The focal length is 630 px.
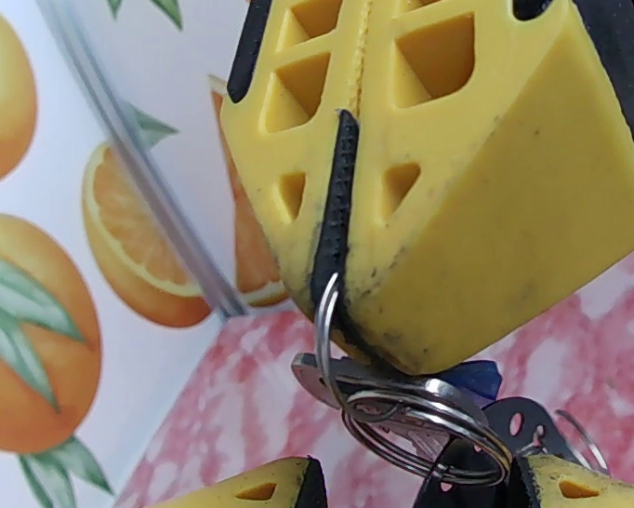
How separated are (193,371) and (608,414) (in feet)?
1.925

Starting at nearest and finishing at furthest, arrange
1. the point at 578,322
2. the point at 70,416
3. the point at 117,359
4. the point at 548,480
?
the point at 548,480
the point at 578,322
the point at 70,416
the point at 117,359

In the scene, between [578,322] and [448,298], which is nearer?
[448,298]

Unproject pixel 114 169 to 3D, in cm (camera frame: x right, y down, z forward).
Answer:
(-28.1, -10.7, 82.5)

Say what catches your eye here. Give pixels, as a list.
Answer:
- small rings (429, 429)

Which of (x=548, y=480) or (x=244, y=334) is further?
(x=244, y=334)

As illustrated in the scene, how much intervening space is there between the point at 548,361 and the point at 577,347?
0.030 meters

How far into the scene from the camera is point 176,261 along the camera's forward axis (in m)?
0.895

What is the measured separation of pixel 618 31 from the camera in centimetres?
6.6

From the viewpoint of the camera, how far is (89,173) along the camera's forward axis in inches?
30.87

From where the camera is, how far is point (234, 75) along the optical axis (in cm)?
8.6

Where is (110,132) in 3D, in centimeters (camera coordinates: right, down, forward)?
(-28.9, -15.7, 82.0)

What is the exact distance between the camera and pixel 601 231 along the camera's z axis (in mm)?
65

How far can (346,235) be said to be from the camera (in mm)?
64

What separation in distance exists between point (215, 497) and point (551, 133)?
0.208 feet

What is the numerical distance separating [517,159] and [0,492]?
700 mm

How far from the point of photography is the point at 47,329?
2.263 feet

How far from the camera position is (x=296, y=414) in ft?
2.203
